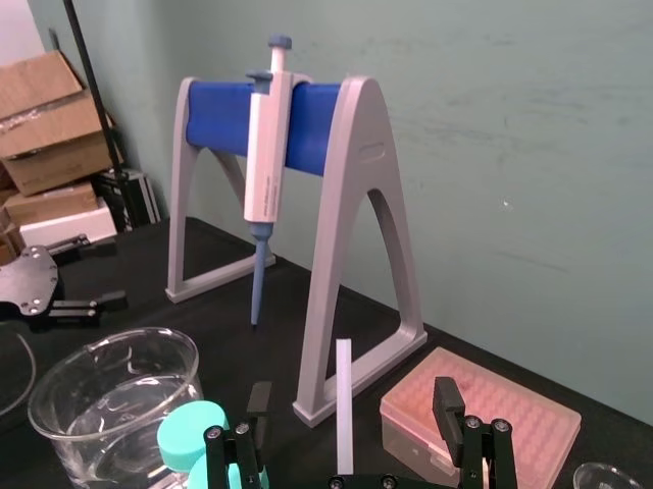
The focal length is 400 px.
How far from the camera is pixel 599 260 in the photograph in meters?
0.561

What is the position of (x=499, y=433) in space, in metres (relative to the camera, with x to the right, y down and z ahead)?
(0.062, 0.067, 0.147)

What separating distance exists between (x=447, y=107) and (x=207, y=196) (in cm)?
94.6

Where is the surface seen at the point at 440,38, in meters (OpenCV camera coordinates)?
(0.167, -0.325, 0.608)

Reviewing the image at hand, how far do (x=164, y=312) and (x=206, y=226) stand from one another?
28.9 cm

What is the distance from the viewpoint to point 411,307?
1.318ft

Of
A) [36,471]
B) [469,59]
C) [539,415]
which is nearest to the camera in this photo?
[539,415]

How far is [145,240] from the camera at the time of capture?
2.396 ft

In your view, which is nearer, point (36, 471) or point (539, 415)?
point (539, 415)

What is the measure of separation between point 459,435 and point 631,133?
50.9cm

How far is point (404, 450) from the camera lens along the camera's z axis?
30.0cm

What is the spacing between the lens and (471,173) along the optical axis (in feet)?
2.135

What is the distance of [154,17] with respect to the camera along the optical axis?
46.50 inches

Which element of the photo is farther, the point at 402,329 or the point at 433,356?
the point at 402,329

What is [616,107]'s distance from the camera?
486 mm

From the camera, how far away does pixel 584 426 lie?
12.87 inches

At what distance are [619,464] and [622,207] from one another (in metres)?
0.351
